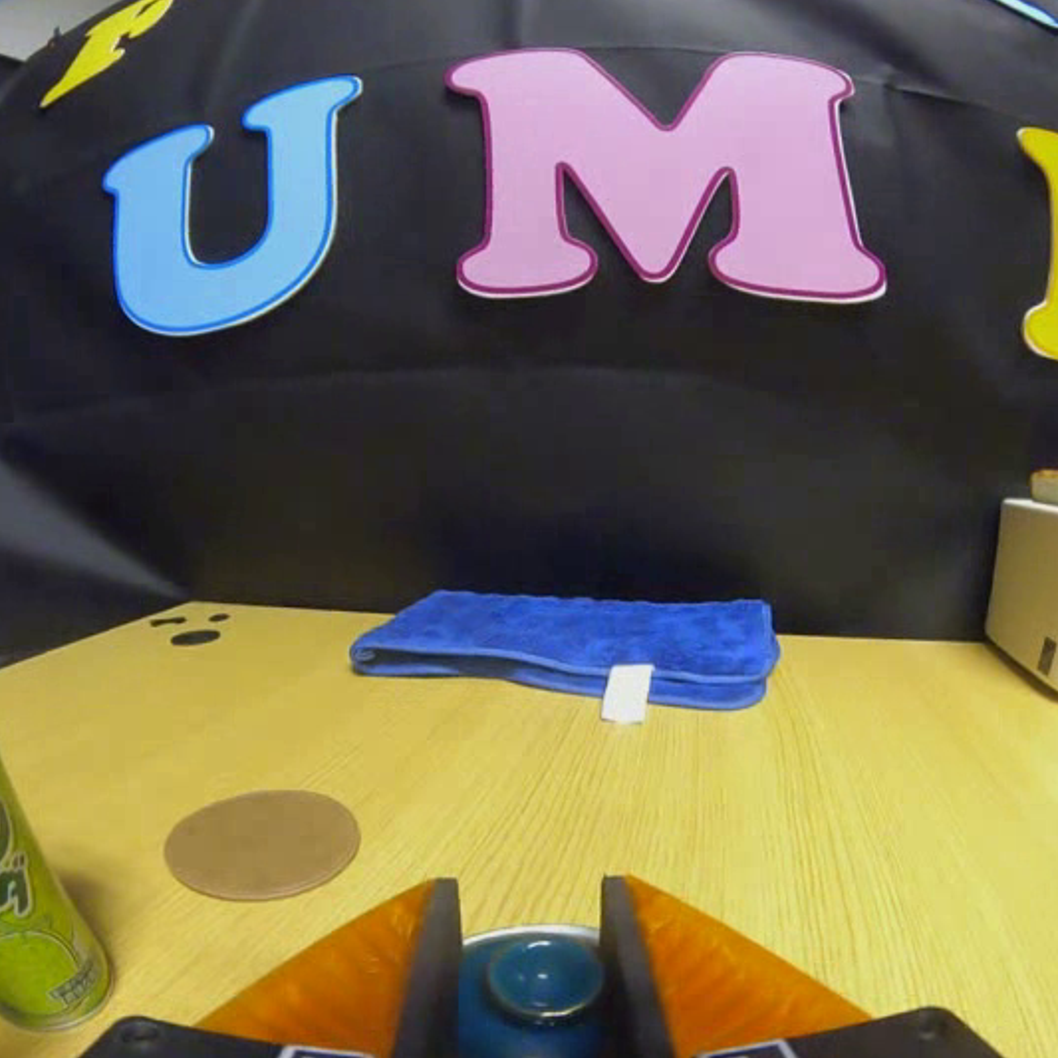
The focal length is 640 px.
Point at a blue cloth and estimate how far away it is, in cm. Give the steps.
Pixel: (552, 644)
Edges: (356, 642), (777, 655)
Size in the image = √((777 − 356)² + (655 − 642)²) = 421 px
True size ≈ 37.0 cm
Distance from the camera = focal length × true size / size in the image = 640 × 37.0 / 421 = 56.2 cm
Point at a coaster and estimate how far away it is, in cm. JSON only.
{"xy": [253, 848], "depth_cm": 26.8}
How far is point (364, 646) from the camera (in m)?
0.558
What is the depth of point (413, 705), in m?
0.482
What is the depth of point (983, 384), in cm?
44.7
